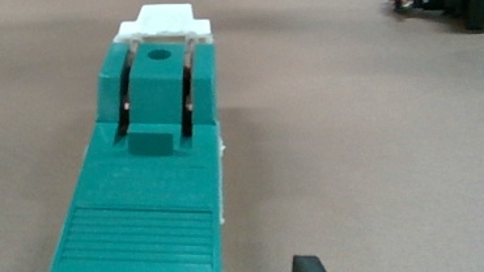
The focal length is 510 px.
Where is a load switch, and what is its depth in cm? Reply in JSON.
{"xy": [141, 232], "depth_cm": 13.6}
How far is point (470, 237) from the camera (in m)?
0.172
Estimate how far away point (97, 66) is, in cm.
28.6
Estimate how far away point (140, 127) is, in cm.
16.6
